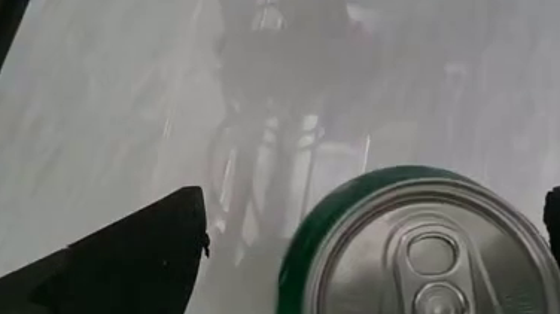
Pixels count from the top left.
The sideways and vertical offset from the gripper's axis to the lone green soda can seen at <422, 287> is 0.9 cm to the right and 1.7 cm down.
